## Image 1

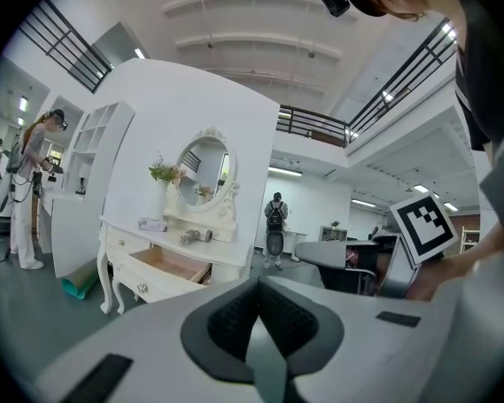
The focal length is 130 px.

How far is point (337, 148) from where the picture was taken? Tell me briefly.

Looking through the camera, point (337, 148) is about 2.64 meters away.

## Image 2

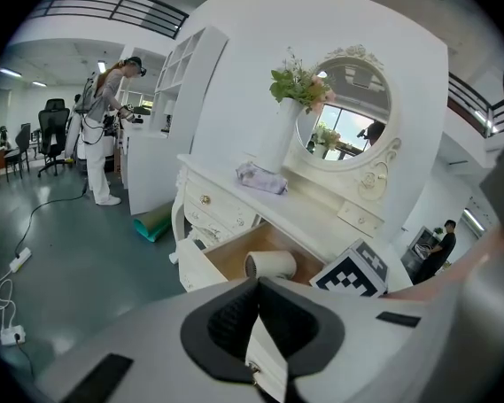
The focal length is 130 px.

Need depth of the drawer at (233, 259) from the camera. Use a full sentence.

Along the camera's viewing axis, the drawer at (233, 259) is 0.29 meters out.

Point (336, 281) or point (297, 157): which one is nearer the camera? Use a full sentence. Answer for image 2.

Point (336, 281) and point (297, 157) differ in depth, and the closer of them is point (336, 281).

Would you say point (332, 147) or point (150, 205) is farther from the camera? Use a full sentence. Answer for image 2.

Looking at point (332, 147) and point (150, 205), the one further back is point (150, 205).

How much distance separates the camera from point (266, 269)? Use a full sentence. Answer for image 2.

The estimated depth of point (266, 269) from the camera is 0.24 meters.

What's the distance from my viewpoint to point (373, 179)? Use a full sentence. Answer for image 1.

Relative to the camera, point (373, 179) sits at a depth of 2.93 meters.

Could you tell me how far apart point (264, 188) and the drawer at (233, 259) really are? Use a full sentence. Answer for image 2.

Between point (264, 188) and the drawer at (233, 259), the distance is 0.24 meters.

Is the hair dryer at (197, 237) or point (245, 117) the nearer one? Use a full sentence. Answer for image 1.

The nearer to the camera, of the hair dryer at (197, 237) and point (245, 117), is the hair dryer at (197, 237).

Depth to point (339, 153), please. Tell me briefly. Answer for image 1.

The scene depth at point (339, 153) is 2.63 meters.

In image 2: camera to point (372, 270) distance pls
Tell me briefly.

The depth of point (372, 270) is 0.10 meters.

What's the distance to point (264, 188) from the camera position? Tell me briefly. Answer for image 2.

The scene depth at point (264, 188) is 0.42 meters.

